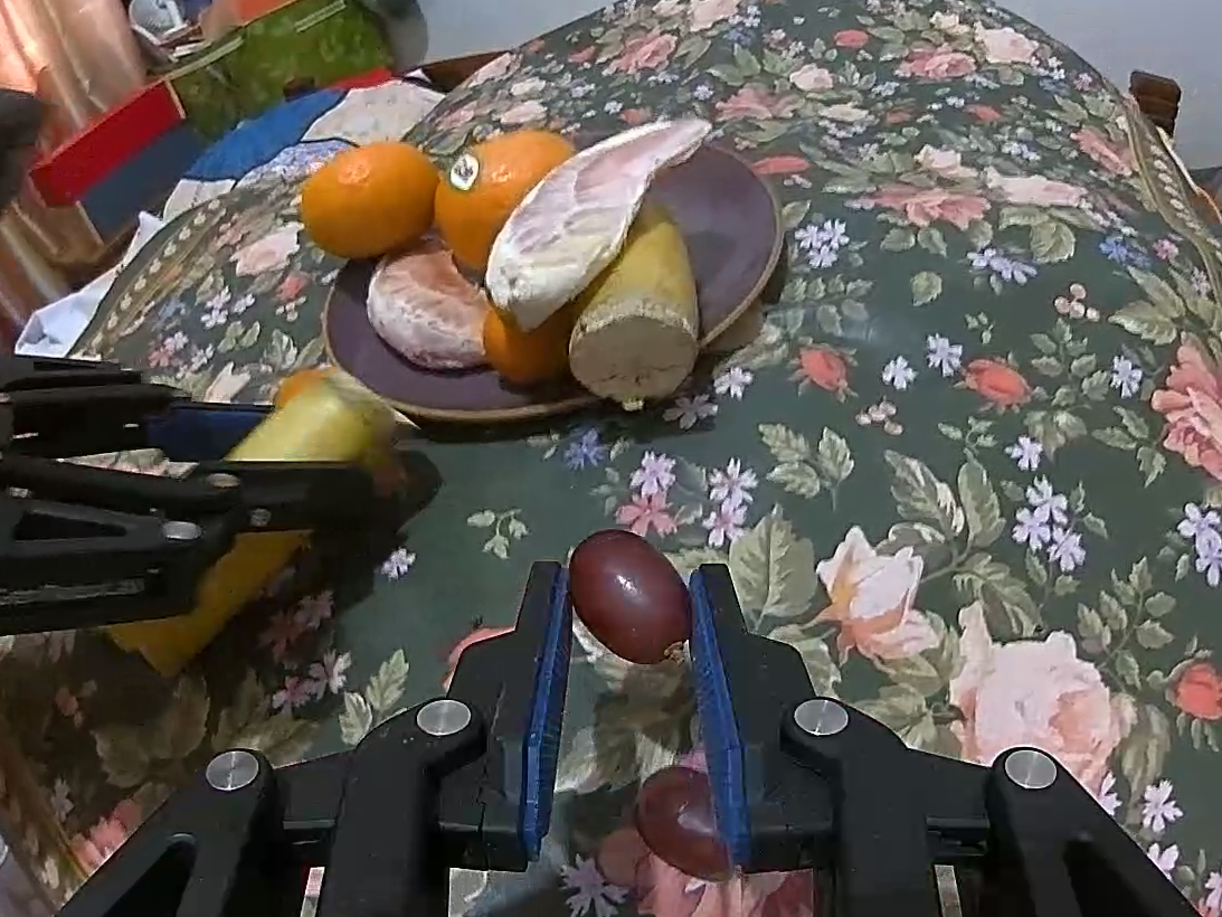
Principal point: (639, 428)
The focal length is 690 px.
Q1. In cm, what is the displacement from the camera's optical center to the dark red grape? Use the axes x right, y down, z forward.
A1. (0.1, 2.8, 10.8)

